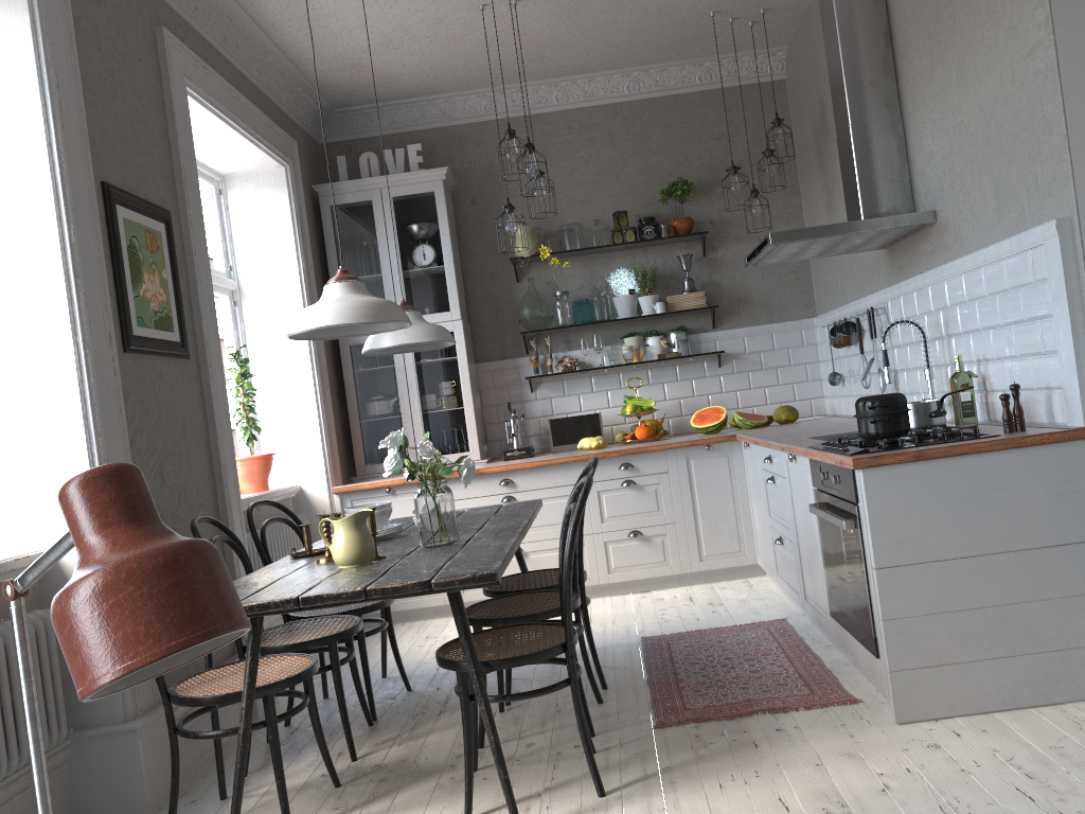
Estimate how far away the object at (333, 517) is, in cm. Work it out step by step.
Edges: (341, 512), (327, 553)
Real size ≈ 14.1 cm
Size in the image = √((341 − 327)² + (553 − 512)²) = 43 px
Focal length ≈ 940 px
Distance = focal length × real size ÷ size in the image = 940 × 14.1 ÷ 43 = 308.2 cm
